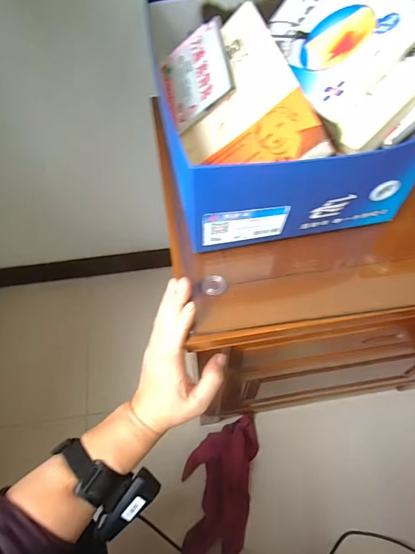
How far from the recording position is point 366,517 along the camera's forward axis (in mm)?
834

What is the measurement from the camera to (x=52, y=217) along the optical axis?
34.96 inches

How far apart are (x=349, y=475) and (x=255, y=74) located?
2.913ft

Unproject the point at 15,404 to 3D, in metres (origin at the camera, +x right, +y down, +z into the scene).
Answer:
(-0.408, 0.270, 0.792)

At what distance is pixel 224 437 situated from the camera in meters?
0.725

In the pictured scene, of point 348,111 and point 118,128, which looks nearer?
point 348,111

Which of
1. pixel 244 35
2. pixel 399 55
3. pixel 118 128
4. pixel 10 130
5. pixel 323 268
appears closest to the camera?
pixel 399 55

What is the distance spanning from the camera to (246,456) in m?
0.732

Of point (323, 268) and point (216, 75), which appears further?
point (323, 268)

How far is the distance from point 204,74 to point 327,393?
2.051 feet

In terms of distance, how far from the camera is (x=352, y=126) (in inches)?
12.70

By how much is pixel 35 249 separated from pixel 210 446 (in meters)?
0.588

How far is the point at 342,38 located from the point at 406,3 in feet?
0.182

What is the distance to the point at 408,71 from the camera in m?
0.316

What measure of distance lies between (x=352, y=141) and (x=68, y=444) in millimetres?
398

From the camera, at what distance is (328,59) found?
35.2cm

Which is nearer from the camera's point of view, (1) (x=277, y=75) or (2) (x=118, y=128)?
(1) (x=277, y=75)

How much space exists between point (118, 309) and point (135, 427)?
0.505m

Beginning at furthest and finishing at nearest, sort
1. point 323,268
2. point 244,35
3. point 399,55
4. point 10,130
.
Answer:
point 10,130 > point 323,268 > point 244,35 > point 399,55

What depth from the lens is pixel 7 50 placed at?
689 mm

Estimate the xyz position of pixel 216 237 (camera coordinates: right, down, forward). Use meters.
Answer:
(0.009, -0.039, 0.375)

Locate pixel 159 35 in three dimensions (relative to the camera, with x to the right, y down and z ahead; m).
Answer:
(-0.063, -0.317, 0.490)

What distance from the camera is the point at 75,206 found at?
91.5 centimetres
